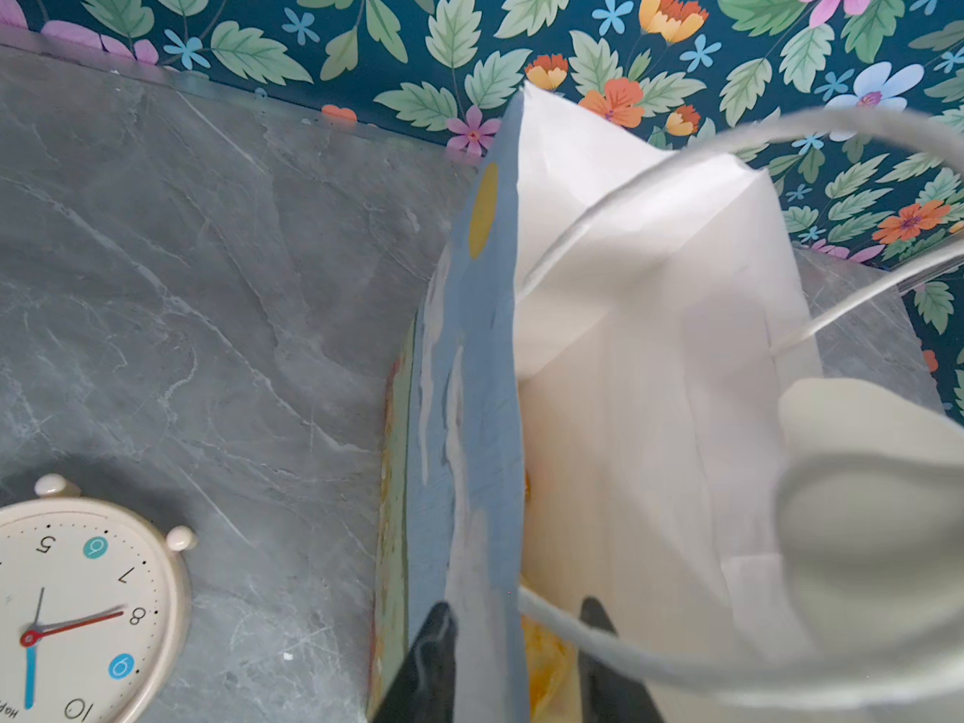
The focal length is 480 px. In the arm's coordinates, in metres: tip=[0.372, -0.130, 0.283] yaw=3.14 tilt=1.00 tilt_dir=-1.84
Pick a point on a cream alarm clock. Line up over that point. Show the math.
Cream alarm clock: at (21, 636)
Going straight down, the gripper lands at: (516, 631)
Offset right in the image ≈ -0.158 m
Offset up in the image ≈ -0.002 m
Image right, in the arm's axes = (cos(yaw), sin(yaw)) = (cos(3.14), sin(3.14)) = (-1.000, 0.002)
Image up, in the arm's axes = (-sin(yaw), cos(yaw)) = (-0.002, -1.000)
Move = offset right * image right + offset up * image up = -0.158 * (-1.000, 0.002) + (-0.002) * (-0.002, -1.000) = (0.158, 0.002) m
Target = tip + move = (0.372, -0.130) + (0.158, 0.002) = (0.530, -0.128) m
Length of the move = sqrt(0.158^2 + 0.002^2) = 0.158 m
Lined up before moving (within 0.02 m)? 0.158 >= 0.02, so no
